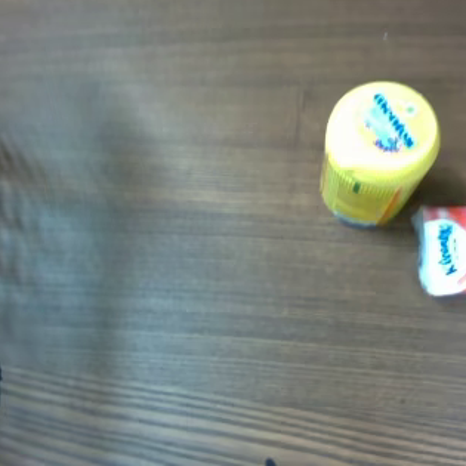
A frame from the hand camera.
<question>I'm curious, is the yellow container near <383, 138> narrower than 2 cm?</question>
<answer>Nope.</answer>
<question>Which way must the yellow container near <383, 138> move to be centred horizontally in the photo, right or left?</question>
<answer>left</answer>
